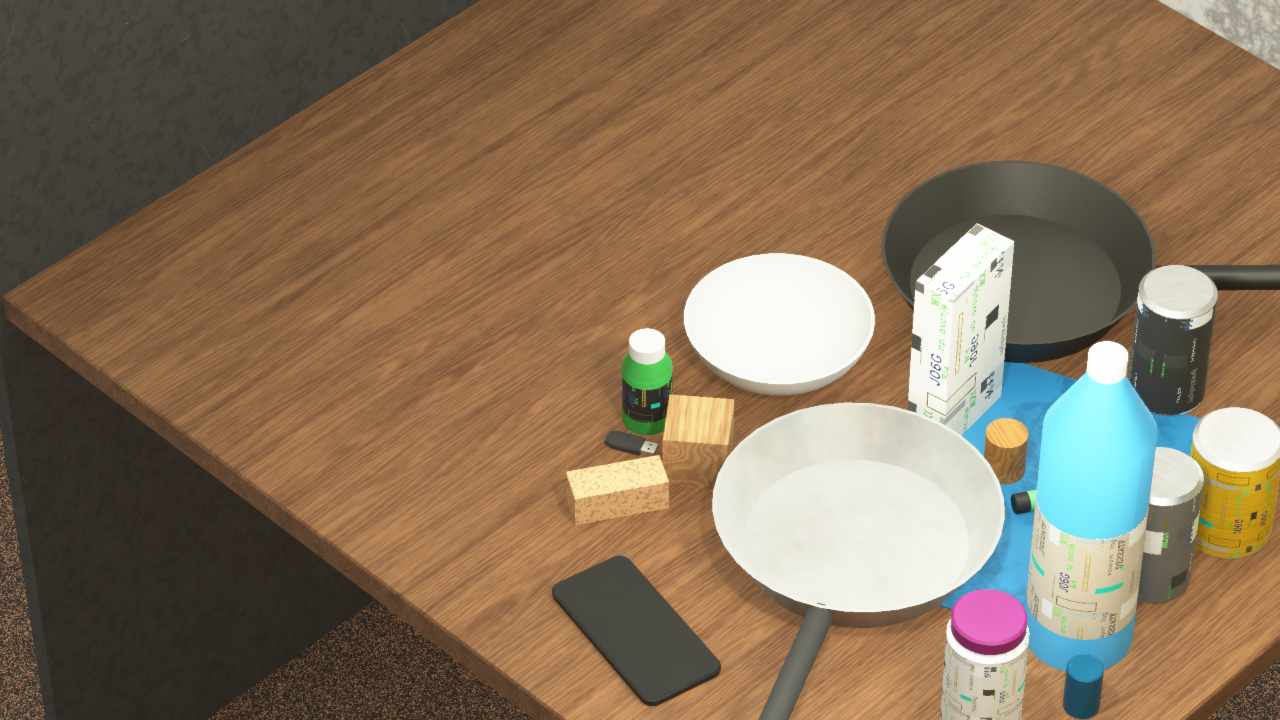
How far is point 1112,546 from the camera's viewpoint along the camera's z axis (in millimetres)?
3158

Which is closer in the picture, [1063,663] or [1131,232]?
[1063,663]

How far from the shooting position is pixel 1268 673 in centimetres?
419.8

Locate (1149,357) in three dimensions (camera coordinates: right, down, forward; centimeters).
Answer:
(43.0, -0.2, 342.8)

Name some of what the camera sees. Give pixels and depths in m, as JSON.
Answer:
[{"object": "can", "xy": [1173, 339], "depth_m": 3.403}, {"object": "plug", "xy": [630, 443], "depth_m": 3.436}]

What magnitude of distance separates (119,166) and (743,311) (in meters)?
0.572

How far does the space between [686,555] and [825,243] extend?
40.5 centimetres

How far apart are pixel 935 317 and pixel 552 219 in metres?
0.460

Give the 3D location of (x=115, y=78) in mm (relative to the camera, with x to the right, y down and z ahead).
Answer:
(-458, -246, 3547)

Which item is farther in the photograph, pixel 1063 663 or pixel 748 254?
pixel 748 254

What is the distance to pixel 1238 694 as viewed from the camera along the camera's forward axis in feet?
13.705

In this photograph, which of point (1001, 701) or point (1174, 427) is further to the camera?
point (1174, 427)

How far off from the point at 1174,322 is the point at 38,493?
108.1 cm

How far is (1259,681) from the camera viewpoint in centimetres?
419.0

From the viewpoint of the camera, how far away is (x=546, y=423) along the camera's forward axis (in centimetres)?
346.5

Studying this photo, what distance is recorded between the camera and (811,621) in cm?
323.3

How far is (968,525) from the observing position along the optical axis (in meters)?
3.367

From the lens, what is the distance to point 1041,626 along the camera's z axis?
10.640 ft
